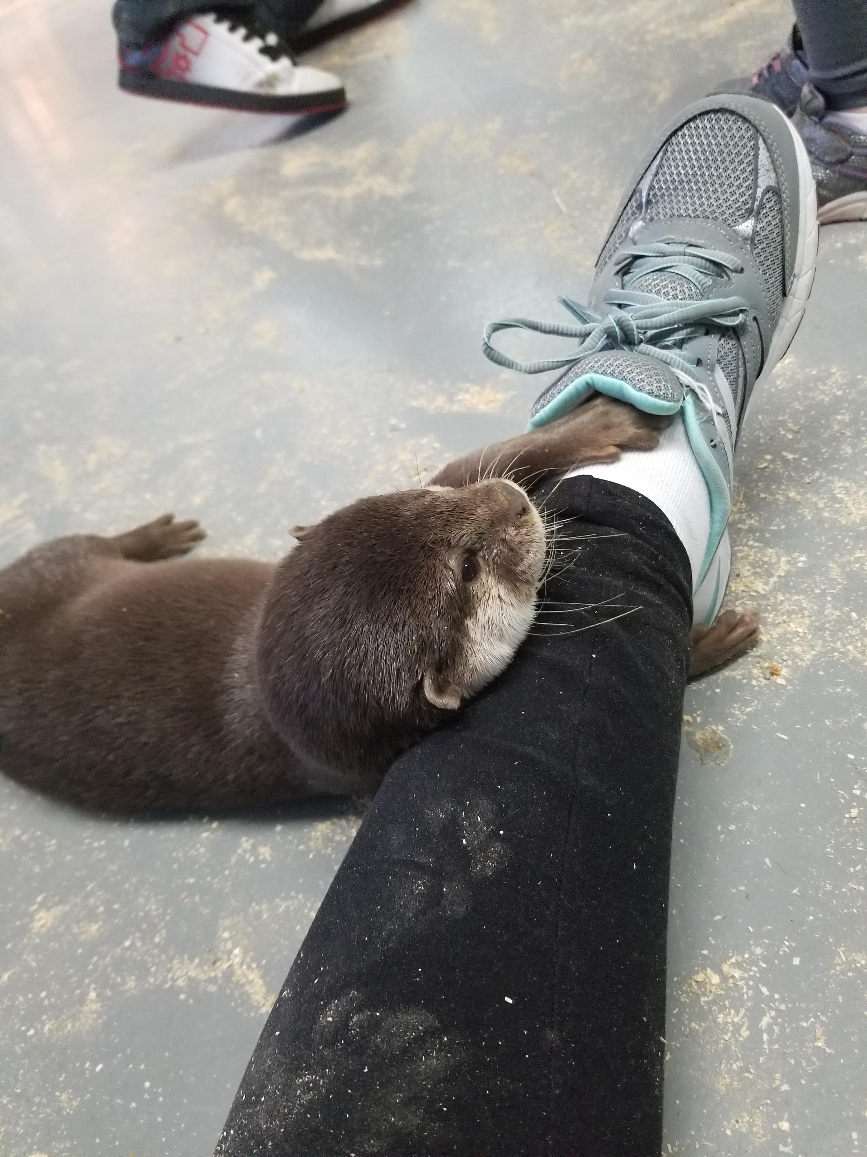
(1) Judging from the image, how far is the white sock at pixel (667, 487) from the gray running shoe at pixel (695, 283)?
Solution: 13.1 centimeters
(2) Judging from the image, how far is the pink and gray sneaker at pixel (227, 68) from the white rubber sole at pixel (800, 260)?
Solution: 56.3 centimeters
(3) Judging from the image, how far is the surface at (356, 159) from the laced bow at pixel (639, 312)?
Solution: 43.1 centimeters
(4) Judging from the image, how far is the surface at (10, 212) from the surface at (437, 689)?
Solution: 77.9 centimeters
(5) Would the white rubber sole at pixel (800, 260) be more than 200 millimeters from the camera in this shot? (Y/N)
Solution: Y
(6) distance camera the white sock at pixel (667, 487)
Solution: 44.9 centimeters
